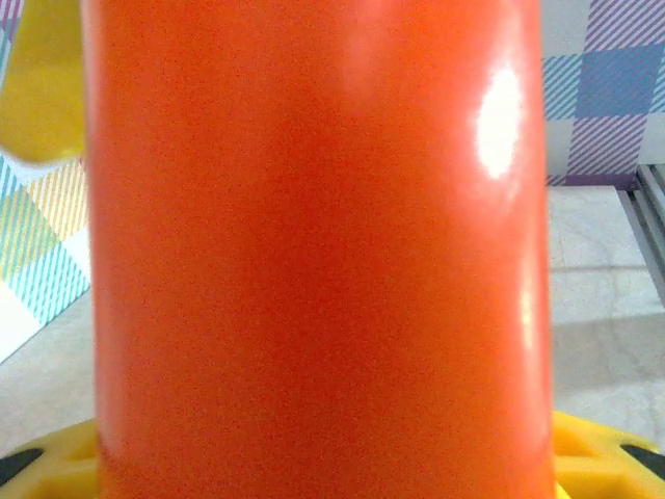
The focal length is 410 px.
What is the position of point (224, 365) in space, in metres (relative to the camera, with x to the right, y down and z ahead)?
(-0.012, 0.013, 0.047)

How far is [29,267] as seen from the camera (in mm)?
530

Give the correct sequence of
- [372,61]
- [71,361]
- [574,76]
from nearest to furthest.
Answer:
[372,61] < [71,361] < [574,76]

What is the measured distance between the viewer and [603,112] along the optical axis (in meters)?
0.565

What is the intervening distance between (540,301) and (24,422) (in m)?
0.523

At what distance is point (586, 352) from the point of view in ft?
1.160

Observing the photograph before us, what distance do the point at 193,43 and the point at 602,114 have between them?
0.680 metres

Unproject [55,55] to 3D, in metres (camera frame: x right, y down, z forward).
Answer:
(-0.078, -0.056, 0.116)

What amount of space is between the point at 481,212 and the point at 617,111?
0.667m

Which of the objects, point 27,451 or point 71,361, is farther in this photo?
point 71,361

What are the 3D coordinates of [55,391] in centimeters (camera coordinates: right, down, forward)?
(-29.6, 15.4, 44.2)

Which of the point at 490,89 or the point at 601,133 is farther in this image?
the point at 601,133

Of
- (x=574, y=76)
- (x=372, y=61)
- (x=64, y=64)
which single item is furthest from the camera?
(x=574, y=76)

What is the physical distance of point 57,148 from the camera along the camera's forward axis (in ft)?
0.423

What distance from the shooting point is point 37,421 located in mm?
412

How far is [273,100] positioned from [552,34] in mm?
638

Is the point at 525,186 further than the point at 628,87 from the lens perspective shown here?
No

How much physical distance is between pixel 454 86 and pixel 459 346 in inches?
1.16

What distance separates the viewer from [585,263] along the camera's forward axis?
1.457 ft

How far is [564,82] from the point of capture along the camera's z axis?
560 millimetres

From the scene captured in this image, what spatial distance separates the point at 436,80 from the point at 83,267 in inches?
26.29

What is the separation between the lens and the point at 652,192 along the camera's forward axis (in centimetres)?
53.0

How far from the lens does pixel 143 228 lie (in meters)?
0.048
